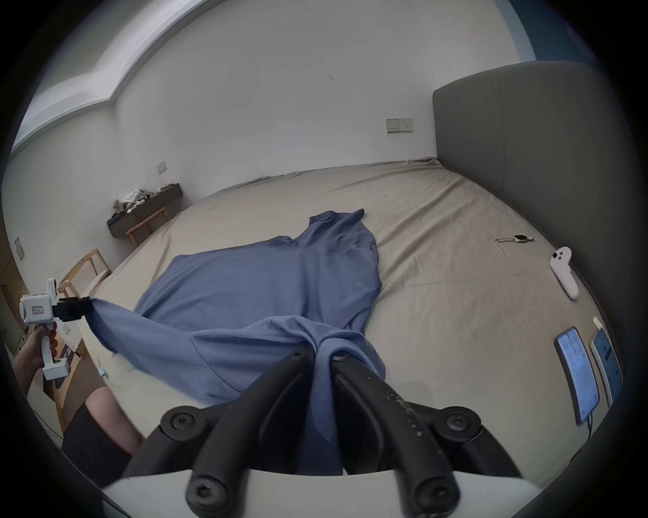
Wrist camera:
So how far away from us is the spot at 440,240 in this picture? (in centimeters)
37.1

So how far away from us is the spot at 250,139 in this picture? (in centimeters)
118.0

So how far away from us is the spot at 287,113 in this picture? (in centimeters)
104.3

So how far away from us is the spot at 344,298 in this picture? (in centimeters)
29.4

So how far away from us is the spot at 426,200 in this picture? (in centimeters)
54.5

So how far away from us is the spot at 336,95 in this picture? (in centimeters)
93.1

